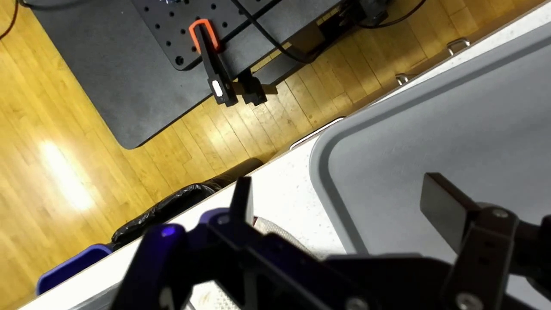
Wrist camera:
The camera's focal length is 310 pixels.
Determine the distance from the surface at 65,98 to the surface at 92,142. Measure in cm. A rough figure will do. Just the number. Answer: 23
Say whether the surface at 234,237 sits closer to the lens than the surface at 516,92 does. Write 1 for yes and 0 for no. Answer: 1
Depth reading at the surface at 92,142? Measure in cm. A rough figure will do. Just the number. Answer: 148
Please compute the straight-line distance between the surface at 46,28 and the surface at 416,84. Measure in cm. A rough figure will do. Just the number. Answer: 51
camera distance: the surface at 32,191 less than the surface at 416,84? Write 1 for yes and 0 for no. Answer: 0
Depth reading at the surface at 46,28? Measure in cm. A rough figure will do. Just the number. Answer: 45
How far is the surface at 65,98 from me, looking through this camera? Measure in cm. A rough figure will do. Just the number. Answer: 147
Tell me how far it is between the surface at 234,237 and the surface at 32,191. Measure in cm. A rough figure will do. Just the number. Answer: 199
